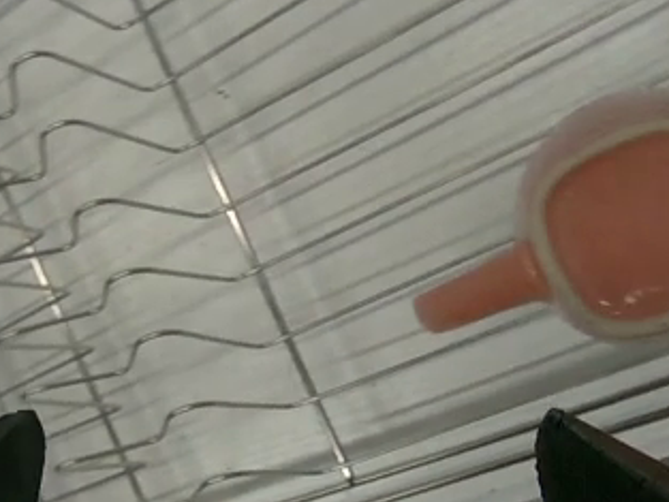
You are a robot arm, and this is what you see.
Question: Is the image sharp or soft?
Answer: soft and slightly blurry

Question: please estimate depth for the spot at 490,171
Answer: approximately 0.347 m

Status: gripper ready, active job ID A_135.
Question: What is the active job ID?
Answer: A_135

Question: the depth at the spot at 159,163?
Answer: approximately 0.396 m

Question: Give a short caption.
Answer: Pink handled dish on a wire rack

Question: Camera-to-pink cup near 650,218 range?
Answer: approximately 0.203 m

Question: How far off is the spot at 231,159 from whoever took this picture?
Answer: approximately 0.385 m

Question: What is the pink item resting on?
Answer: a metal wire rack

